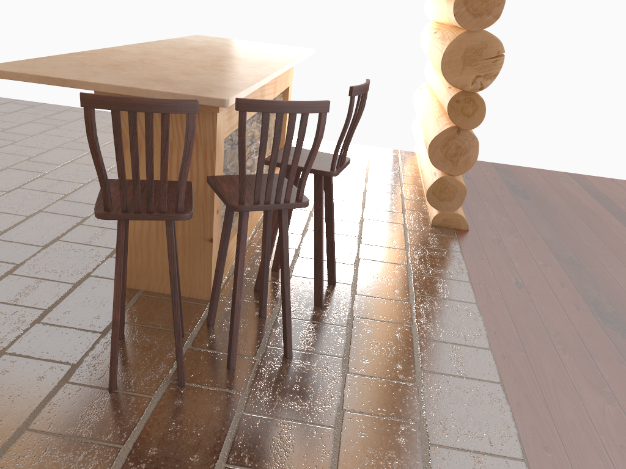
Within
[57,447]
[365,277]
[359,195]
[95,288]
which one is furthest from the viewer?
[359,195]

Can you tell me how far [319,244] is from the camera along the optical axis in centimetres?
317

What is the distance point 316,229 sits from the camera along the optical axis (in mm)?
3150

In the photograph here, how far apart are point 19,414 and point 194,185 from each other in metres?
1.36

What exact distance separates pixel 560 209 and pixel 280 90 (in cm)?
312

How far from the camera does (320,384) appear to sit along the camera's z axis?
2.63 metres

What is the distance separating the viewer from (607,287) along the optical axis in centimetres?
396

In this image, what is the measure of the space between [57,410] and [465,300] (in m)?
2.46

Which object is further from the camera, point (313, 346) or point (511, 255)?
point (511, 255)

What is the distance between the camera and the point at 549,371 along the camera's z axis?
2.92 meters

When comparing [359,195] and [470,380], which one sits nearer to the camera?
[470,380]

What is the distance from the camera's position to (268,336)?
295 cm

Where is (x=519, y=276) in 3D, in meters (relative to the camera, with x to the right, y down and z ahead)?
(1.52, 0.31, 3.97)

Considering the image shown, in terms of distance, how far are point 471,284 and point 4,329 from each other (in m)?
2.86

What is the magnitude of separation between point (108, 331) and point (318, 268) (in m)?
1.21

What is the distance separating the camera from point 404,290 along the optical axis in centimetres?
359

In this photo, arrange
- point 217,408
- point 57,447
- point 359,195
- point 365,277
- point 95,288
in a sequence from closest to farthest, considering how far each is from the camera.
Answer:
point 57,447 → point 217,408 → point 95,288 → point 365,277 → point 359,195

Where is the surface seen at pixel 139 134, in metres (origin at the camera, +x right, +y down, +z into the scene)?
(-0.92, -0.53, 2.88)

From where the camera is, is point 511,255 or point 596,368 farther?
point 511,255

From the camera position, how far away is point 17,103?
733cm

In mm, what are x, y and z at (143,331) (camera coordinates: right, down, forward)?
(-896, 514, 2875)

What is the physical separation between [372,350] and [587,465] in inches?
43.7

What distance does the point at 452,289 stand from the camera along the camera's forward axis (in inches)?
145
